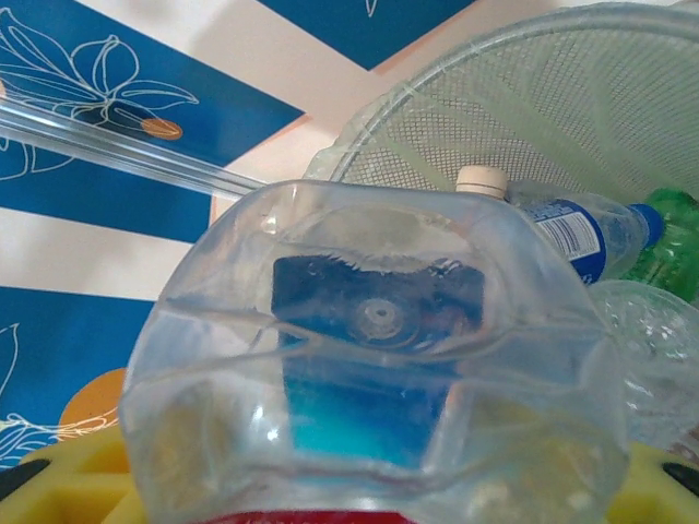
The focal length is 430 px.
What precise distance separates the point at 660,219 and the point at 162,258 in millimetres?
680

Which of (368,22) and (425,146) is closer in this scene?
(425,146)

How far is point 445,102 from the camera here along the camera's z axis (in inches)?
9.36

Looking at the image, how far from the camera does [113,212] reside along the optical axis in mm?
675

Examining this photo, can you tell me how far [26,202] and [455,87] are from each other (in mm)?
633

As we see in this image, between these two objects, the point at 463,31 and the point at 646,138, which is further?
the point at 463,31

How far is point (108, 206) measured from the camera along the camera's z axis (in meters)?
0.672

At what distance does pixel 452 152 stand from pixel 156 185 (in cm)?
60.4

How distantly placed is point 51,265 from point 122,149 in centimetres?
20.8

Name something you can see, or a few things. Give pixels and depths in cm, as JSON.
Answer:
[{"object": "blue-labelled bottle", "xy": [568, 233], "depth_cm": 22.1}]

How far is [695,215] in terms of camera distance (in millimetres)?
265

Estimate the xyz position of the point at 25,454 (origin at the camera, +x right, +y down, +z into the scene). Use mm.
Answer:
(-424, 254, 561)

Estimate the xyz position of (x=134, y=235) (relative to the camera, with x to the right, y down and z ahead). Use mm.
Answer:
(-345, -44, 694)

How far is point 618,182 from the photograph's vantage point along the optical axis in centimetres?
27.9

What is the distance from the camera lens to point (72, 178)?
64.3 centimetres

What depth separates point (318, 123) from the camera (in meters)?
0.626

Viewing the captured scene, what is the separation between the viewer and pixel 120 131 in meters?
0.661

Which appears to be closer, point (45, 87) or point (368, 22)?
point (368, 22)
